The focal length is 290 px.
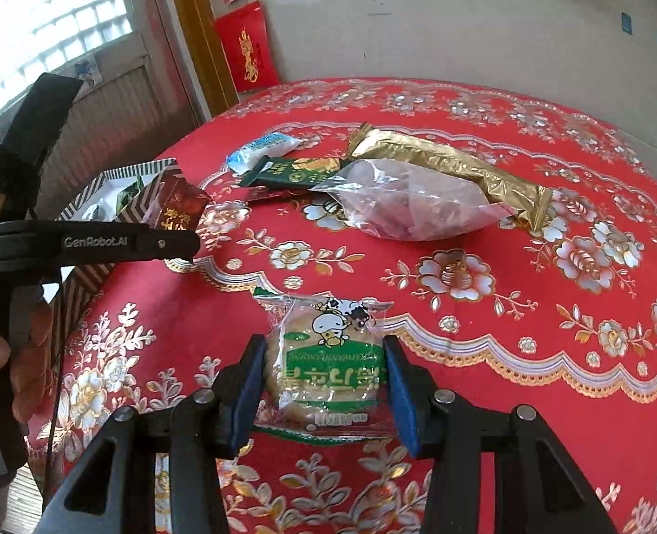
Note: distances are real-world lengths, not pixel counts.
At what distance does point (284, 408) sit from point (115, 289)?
8.42 inches

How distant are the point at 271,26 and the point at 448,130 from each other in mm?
556

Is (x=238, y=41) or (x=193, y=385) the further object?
(x=238, y=41)

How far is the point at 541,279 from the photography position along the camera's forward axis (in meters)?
0.149

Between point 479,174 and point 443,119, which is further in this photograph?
point 443,119

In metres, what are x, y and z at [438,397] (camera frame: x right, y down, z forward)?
(0.032, 0.038, 0.073)

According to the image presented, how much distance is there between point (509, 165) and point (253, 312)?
0.274 meters

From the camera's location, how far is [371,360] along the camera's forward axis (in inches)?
3.98

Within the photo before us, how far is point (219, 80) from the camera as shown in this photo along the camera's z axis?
642mm

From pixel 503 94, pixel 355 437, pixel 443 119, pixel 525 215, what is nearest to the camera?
pixel 355 437

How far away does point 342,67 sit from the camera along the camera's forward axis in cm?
54.5

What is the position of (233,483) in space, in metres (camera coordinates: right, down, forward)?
(-0.046, 0.105, 0.104)

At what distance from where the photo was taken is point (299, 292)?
0.578ft

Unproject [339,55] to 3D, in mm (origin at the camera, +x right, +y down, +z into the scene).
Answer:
(27, -483, 523)

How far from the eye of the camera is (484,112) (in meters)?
0.338

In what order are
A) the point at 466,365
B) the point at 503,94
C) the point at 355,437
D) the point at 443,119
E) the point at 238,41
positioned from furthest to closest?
the point at 238,41 → the point at 503,94 → the point at 443,119 → the point at 466,365 → the point at 355,437

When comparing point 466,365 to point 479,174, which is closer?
point 466,365

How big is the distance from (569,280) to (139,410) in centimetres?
29.2

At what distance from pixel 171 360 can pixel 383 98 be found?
465mm

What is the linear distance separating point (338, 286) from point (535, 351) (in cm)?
12.5

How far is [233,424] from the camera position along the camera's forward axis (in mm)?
67

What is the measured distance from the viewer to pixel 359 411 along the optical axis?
0.296 ft

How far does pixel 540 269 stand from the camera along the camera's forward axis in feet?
0.507
